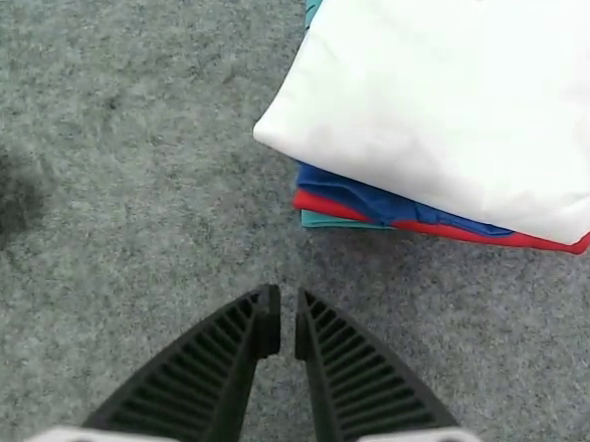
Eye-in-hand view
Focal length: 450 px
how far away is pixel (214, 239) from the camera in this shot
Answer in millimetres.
234 millimetres.
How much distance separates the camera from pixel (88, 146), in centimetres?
25.0 centimetres.
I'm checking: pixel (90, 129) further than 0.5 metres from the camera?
No.
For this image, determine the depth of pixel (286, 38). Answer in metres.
0.283 metres.
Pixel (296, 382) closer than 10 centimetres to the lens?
No.
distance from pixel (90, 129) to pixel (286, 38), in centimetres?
12.7 centimetres.
